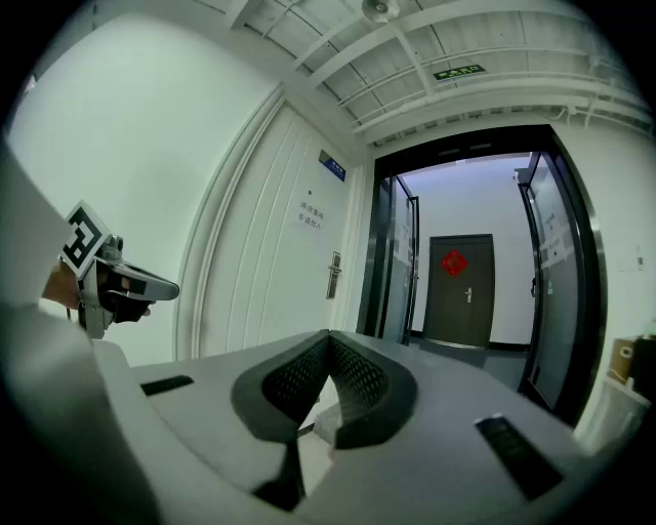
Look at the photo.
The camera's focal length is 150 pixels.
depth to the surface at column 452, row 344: 100.0 inches
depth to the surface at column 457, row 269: 115.0 inches
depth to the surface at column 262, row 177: 28.8 inches
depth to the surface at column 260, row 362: 2.5 inches
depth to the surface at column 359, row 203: 50.0 inches
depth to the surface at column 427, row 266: 134.0 inches
